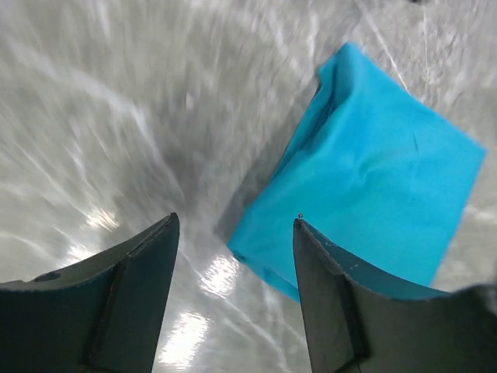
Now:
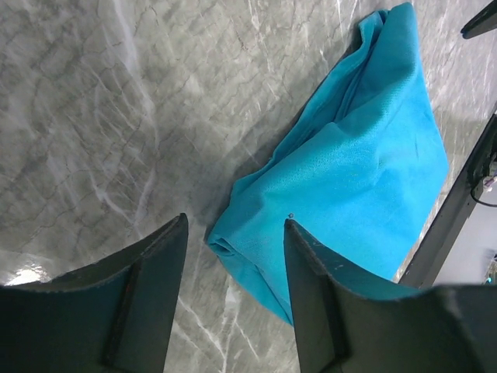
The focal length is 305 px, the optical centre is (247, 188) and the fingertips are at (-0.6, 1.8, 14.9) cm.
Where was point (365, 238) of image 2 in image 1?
[382, 233]
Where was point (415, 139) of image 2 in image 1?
[414, 135]
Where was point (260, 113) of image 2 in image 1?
[252, 160]
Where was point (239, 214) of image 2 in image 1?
[242, 231]
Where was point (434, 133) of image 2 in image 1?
[440, 123]
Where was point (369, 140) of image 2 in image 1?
[323, 155]
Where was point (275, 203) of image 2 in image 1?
[268, 219]
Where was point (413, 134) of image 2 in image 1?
[409, 132]
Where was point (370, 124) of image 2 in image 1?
[321, 143]
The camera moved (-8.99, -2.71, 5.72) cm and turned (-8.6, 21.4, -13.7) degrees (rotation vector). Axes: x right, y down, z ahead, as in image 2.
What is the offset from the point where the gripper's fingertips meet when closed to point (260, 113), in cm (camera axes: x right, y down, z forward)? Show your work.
In image 1: (252, 160)
Lens distortion: small
Corrected for the turn = (252, 160) rotated by (8.6, -21.4, 13.7) degrees = (146, 97)
Parallax in x = 146 - 260 = -114 px
Pixels from centre = 146 - 247 = -101 px
Depth = (focal length * move right - pixels from centre * move ahead) / parallax = (305 * (-8.99) - (-101) * 5.72) / (-114) = (-2741.95 - (-577.72)) / (-114) = -2164.23 / (-114) = 19.0 cm
Right of the camera = (x - centre x) * depth / focal length = (260 - 247) * 19.0 / 305 = 0.8 cm
Down from the camera = (y - centre y) * depth / focal length = (113 - 188) * 19.0 / 305 = -4.7 cm
Offset = (right, down, depth) - fingertips = (0.8, -4.7, 19.0) - (-0.6, 1.8, 14.9) = (1.4, -6.5, 4.1) cm
Would the fingertips close on that exact spot? no
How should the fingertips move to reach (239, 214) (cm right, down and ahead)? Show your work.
In image 1: (242, 231)
Lens distortion: small
Corrected for the turn = (242, 231) rotated by (8.6, -21.4, 13.7) degrees = (118, 169)
Parallax in x = 118 - 239 = -121 px
Pixels from centre = 118 - 247 = -129 px
Depth = (focal length * move right - pixels from centre * move ahead) / parallax = (305 * (-8.99) - (-129) * 5.72) / (-121) = (-2741.95 - (-737.88)) / (-121) = -2004.07 / (-121) = 16.6 cm
Right of the camera = (x - centre x) * depth / focal length = (239 - 247) * 16.6 / 305 = -0.4 cm
Down from the camera = (y - centre y) * depth / focal length = (214 - 188) * 16.6 / 305 = 1.4 cm
Offset = (right, down, depth) - fingertips = (-0.4, 1.4, 16.6) - (-0.6, 1.8, 14.9) = (0.2, -0.4, 1.7) cm
Would the fingertips close on that exact spot? maybe
